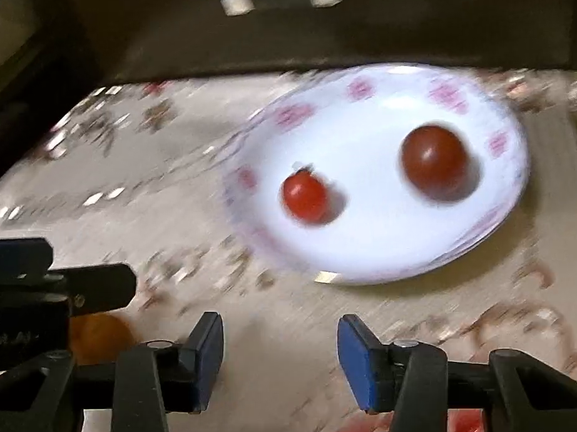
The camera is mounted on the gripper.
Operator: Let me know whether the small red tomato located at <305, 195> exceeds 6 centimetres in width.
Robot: no
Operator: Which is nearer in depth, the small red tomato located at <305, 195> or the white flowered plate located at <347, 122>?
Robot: the small red tomato
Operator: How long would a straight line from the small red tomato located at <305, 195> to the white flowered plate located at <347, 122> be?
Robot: 8.4 centimetres
